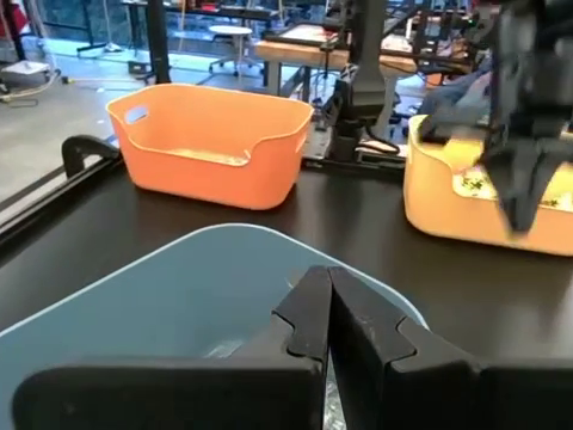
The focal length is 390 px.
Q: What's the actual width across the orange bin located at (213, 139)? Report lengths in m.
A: 0.259 metres.
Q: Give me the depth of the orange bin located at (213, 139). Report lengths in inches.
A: 26.9 inches.
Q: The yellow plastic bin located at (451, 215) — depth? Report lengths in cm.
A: 50.4 centimetres.
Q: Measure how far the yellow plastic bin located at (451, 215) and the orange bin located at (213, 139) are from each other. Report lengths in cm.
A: 41.4 centimetres.
